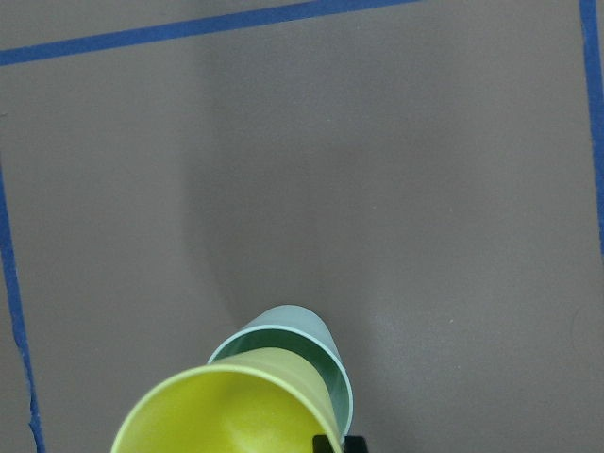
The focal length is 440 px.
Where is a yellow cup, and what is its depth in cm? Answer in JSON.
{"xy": [259, 400], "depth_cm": 21.5}
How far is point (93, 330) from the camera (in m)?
0.30
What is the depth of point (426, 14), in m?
0.28
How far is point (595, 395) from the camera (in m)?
0.29
